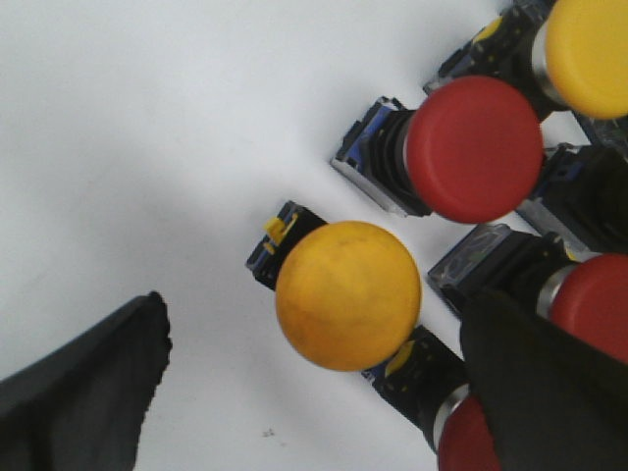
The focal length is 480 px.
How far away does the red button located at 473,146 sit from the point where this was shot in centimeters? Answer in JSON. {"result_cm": 12.4}
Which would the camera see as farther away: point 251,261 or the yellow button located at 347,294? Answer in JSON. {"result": "point 251,261"}
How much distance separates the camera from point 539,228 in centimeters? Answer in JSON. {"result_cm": 21.2}
